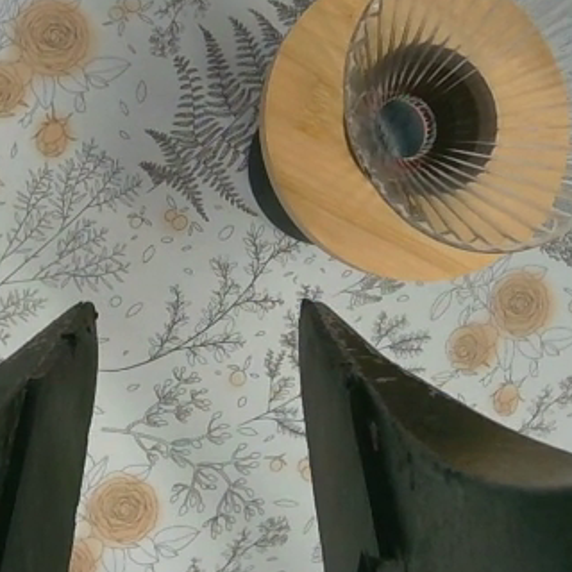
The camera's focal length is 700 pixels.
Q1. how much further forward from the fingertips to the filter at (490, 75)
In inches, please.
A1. About 5.3in.

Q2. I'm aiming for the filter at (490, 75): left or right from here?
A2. My answer: right.

